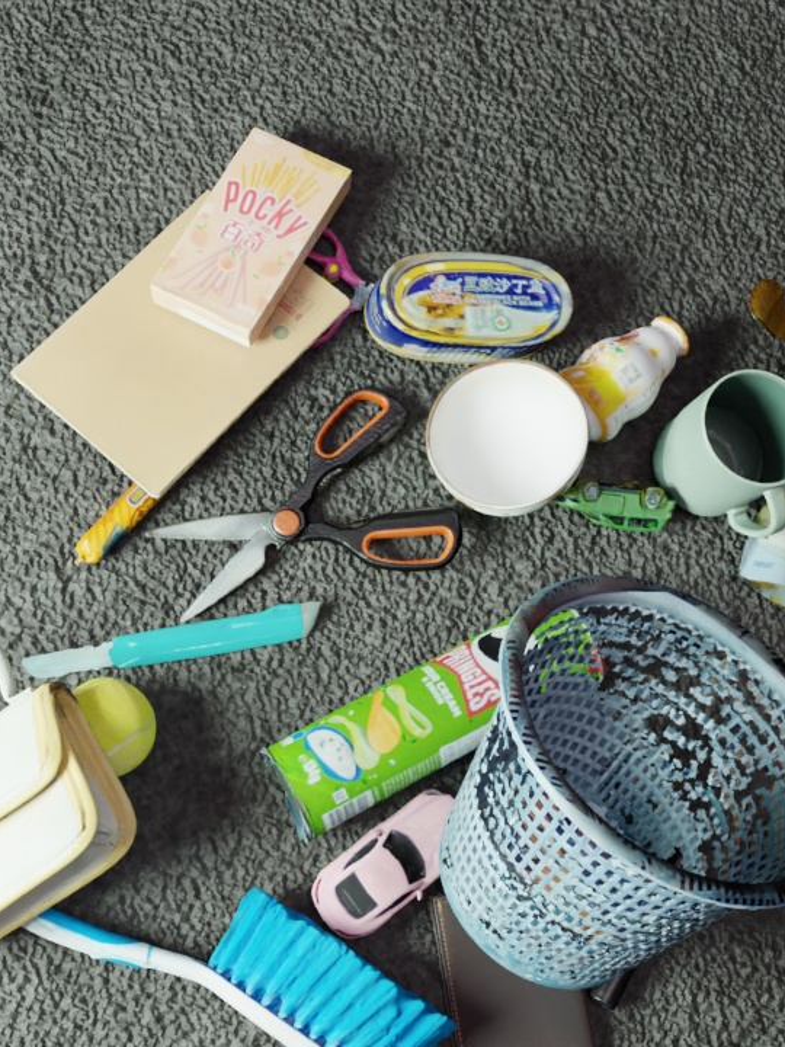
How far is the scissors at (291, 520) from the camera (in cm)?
96.0
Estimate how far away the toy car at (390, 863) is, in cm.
90.1
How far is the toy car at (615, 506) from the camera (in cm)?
97.3
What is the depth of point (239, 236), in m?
0.964
